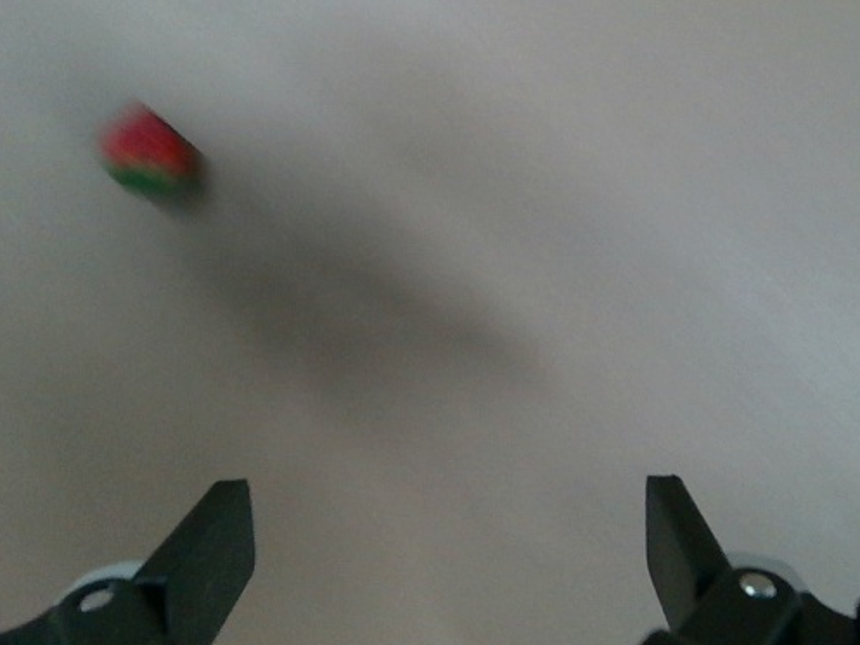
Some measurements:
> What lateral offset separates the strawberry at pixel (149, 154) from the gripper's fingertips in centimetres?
Left by 13.5 cm.
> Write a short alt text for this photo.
A blurry view from above of a small red and green item on a plain pale surface, with two dark gripper fingers at the bottom.
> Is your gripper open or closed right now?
My gripper is open, with its two fingers spread well apart.
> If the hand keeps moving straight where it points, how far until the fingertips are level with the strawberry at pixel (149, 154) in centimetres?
13.2 cm.
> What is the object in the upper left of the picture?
A small red and green object, like a strawberry
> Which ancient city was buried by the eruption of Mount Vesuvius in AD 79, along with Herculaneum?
Pompeii
